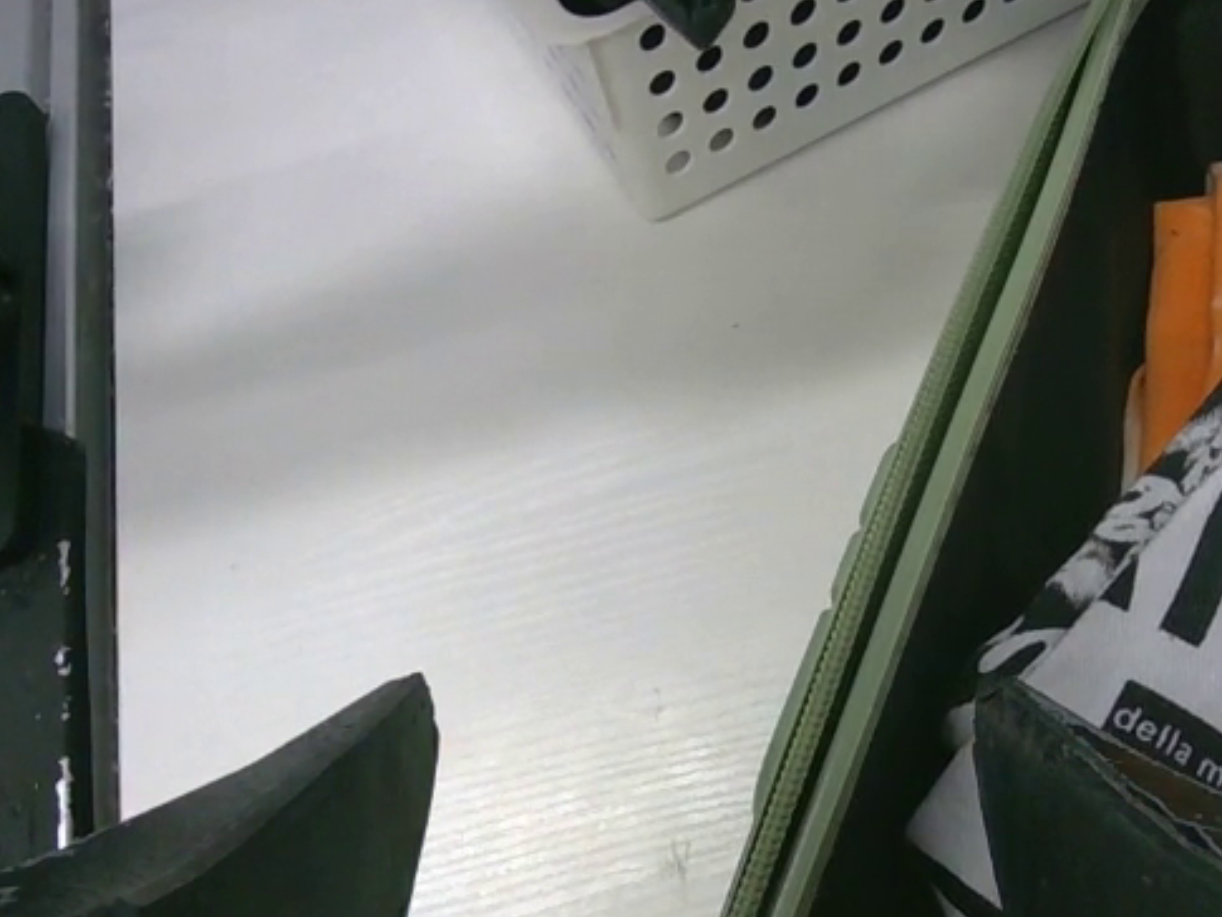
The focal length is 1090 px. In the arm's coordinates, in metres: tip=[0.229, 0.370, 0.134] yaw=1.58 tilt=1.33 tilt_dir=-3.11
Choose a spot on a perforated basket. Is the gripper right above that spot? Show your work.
Perforated basket: pixel (840, 36)
Where the gripper would land: (759, 868)
Error right in the image ≈ 0.032 m
Error up in the image ≈ 0.229 m
Image right, in the arm's axes = (cos(yaw), sin(yaw)) = (cos(1.58), sin(1.58)) = (-0.009, 1.000)
Image up, in the arm's axes = (-sin(yaw), cos(yaw)) = (-1.000, -0.009)
Move = error right × image right + error up × image up = 0.032 × (-0.009, 1.000) + 0.229 × (-1.000, -0.009) = (-0.229, 0.030) m
Goal = tip + move = (0.229, 0.370) + (-0.229, 0.030) = (0.000, 0.400) m
Length of the move = √((-0.229)² + 0.030²) = 0.231 m
Lined up (within 0.02 m)? 0.231 ≥ 0.02, so no
